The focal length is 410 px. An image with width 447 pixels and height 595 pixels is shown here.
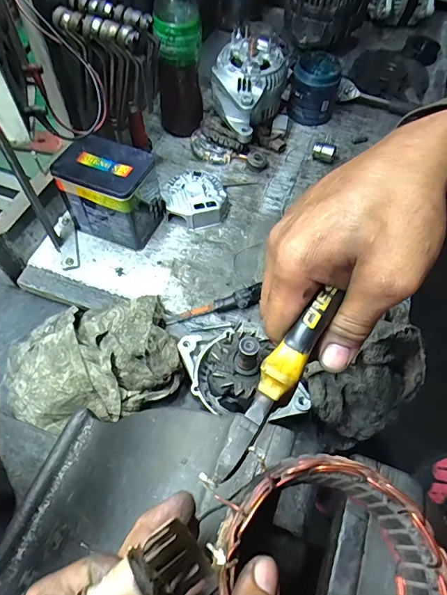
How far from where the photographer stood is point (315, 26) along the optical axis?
88.2 centimetres

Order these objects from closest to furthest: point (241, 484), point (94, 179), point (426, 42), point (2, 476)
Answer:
point (241, 484), point (2, 476), point (94, 179), point (426, 42)

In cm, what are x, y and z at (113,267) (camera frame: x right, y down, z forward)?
(-17.4, -4.7, 64.8)

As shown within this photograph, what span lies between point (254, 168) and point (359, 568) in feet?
2.19

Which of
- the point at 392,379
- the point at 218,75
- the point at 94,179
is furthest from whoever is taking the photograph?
the point at 218,75

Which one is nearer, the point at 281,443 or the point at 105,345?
the point at 281,443

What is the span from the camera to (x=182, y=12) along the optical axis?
25.37 inches

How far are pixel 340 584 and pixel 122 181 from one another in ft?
1.71

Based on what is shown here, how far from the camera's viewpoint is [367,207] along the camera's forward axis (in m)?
0.19

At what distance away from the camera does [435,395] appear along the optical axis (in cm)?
146.9

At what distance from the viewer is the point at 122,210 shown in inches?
23.19

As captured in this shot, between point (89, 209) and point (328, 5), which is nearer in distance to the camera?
point (89, 209)

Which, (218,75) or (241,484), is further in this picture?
(218,75)

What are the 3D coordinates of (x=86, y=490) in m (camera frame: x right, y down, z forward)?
(-0.103, 0.146, 0.309)

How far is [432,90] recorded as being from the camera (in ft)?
3.02

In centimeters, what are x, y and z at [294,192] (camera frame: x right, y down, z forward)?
(13.1, -19.3, 74.4)

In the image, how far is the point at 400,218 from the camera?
190 millimetres

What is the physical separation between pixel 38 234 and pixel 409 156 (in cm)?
60.1

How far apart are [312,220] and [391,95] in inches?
33.83

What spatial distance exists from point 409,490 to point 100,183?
50.9cm

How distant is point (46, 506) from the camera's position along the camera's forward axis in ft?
1.08

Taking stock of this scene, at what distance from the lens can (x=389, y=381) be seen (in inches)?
19.13

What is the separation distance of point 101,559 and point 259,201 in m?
0.64
